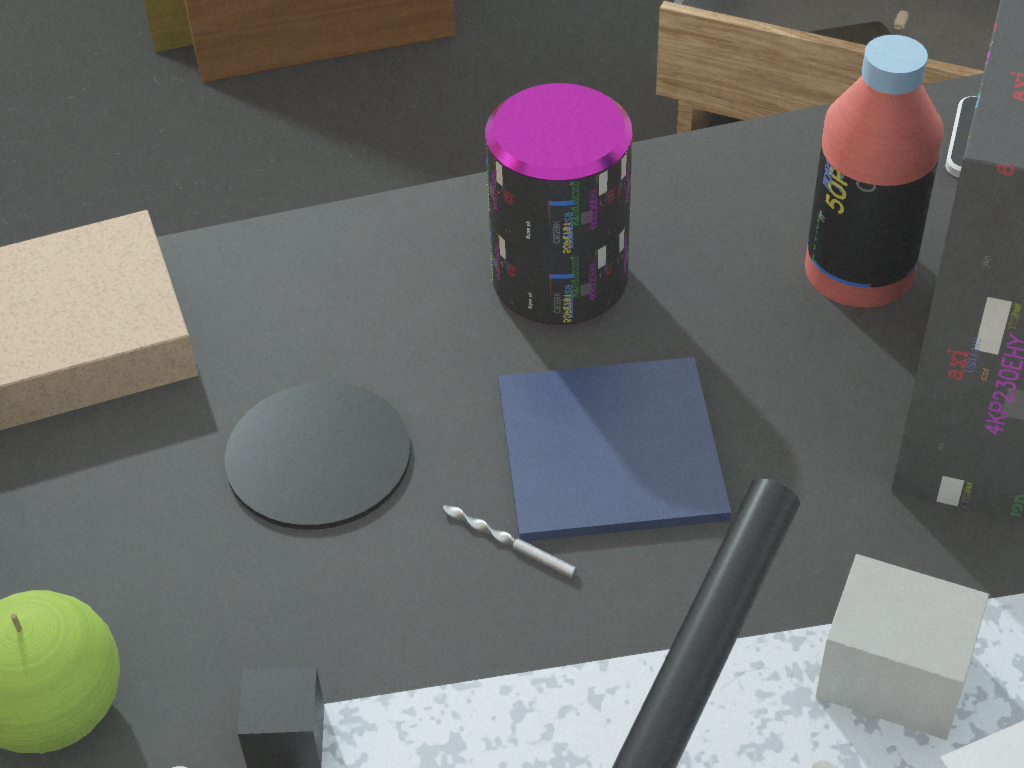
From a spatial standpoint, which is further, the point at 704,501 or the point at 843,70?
the point at 843,70

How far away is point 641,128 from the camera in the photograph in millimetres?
2161

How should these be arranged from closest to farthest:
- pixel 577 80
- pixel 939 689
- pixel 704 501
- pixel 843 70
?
pixel 939 689 → pixel 704 501 → pixel 843 70 → pixel 577 80

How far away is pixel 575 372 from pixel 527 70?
1.40m

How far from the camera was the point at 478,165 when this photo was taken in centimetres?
212.3

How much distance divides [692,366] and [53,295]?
0.34 m

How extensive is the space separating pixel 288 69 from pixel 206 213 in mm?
283

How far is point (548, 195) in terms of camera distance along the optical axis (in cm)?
85.9

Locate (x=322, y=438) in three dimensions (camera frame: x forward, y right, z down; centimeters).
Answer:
(87.8, -9.6, 2.7)

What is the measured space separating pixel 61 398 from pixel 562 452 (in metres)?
0.26

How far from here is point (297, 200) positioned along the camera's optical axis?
209.0 centimetres

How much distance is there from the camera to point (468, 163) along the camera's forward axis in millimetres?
2126

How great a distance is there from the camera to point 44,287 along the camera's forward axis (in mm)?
916

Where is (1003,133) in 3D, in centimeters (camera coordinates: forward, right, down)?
(70.1, 19.8, -10.1)

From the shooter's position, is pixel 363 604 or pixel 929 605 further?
pixel 363 604

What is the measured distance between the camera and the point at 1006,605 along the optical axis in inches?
31.66

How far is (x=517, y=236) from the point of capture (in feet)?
2.91
